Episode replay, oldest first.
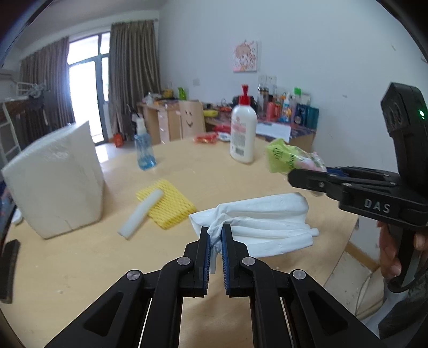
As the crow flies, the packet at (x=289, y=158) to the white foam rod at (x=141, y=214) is twenty-two centimetres.
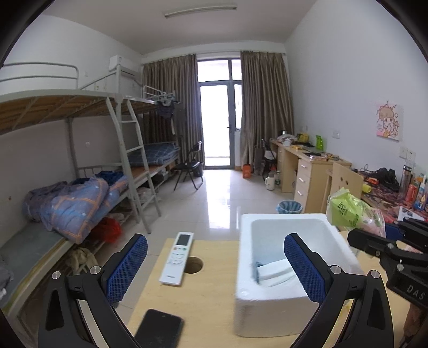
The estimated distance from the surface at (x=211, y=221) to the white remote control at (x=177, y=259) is one hundred forty-eight centimetres.
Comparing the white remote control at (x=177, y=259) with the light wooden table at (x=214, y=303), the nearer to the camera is the light wooden table.
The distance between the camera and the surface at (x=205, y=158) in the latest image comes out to three hundred seventy-eight centimetres.
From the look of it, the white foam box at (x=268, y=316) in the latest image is fifteen centimetres from the camera.
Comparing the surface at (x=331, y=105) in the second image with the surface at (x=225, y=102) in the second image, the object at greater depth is the surface at (x=225, y=102) in the second image.
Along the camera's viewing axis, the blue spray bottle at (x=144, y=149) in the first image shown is thirty-seven centimetres out.
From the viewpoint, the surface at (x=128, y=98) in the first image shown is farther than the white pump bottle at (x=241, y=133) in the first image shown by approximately two hundred thirty-three centimetres.
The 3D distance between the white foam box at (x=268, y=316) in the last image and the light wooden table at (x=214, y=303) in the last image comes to sixteen centimetres.
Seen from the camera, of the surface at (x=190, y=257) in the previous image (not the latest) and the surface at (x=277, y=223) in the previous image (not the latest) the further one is the surface at (x=277, y=223) in the previous image (not the latest).
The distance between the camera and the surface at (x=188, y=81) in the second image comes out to three hundred centimetres.
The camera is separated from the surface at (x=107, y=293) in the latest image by five centimetres.
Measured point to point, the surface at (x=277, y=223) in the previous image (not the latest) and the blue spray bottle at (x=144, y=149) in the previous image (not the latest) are thirty-five centimetres apart.
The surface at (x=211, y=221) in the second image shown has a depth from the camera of one hundred eighty-four centimetres.
